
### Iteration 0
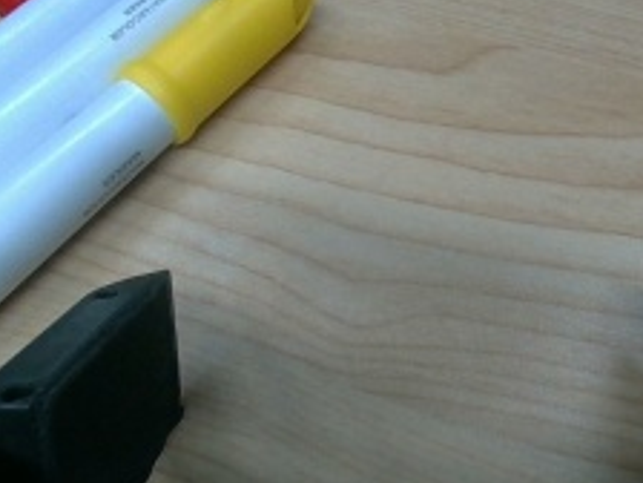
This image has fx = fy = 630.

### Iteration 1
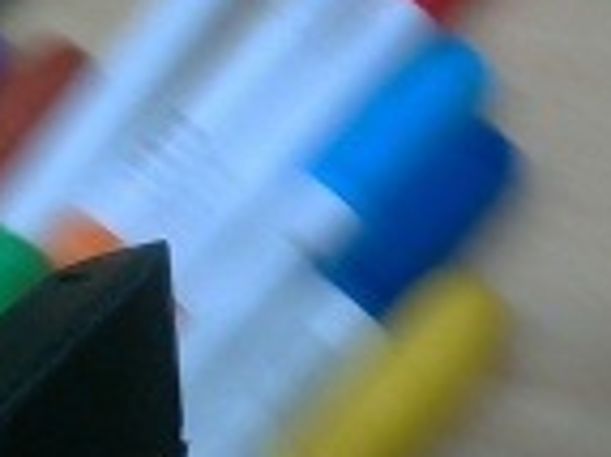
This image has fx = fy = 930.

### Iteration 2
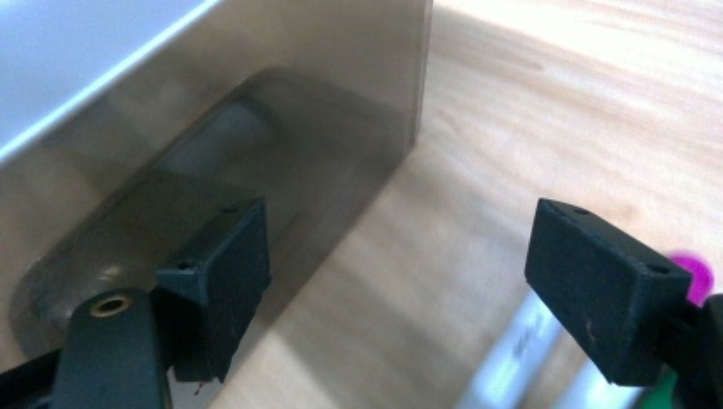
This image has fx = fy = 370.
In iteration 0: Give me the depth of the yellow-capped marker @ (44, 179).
4.4 inches
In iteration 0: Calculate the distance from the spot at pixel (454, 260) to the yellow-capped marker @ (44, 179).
2.9 inches
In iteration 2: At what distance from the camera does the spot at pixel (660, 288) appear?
2.5 inches
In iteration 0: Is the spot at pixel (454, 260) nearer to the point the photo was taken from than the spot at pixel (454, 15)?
yes
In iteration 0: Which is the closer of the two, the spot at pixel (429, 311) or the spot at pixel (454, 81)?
the spot at pixel (429, 311)
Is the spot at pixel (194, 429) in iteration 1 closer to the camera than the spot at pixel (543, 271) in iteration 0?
no
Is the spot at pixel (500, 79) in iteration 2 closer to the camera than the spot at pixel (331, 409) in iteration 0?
no
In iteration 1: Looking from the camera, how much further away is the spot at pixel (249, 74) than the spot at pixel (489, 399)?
1.3 inches
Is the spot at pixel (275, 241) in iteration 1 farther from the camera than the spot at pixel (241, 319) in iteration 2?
yes
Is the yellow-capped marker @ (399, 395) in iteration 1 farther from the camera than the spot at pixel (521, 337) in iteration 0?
yes
